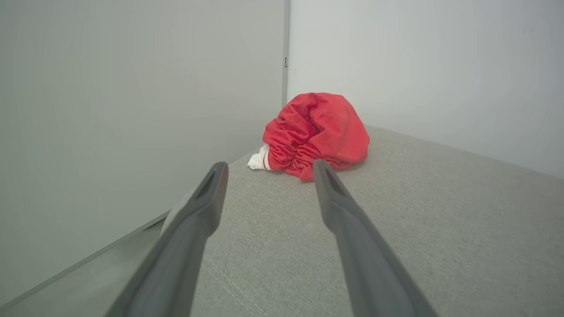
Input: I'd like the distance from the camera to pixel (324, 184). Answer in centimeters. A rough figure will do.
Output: 9 centimeters.
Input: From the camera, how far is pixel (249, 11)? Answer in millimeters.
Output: 648 millimeters.
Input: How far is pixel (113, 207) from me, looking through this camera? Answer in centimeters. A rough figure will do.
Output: 52 centimeters.
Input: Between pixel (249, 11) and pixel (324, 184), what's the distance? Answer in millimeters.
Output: 722 millimeters.
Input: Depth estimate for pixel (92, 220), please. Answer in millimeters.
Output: 491 millimeters.
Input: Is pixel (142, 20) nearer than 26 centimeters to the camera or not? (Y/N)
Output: N.
